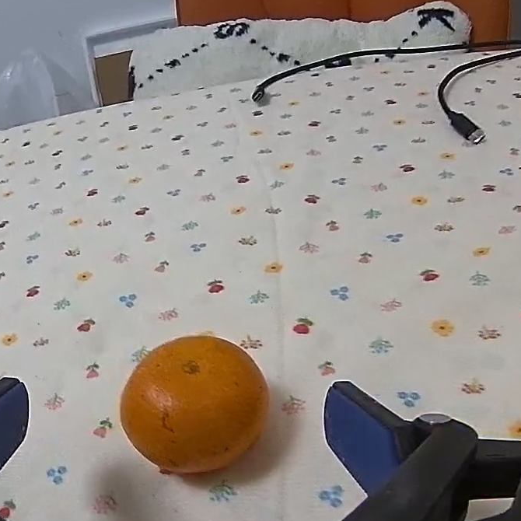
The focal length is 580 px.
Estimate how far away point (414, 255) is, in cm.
22.9
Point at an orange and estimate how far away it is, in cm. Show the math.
Location: (195, 403)
Opposite edges: (140, 453), (250, 356)
Size in the image = sqrt((250 - 140)**2 + (453 - 356)**2) = 147 px
Real size ~ 4.3 cm
Distance = focal length * real size / size in the image = 580 * 4.3 / 147 = 17.0 cm
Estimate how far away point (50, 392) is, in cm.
21.5
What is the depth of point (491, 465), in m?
0.079
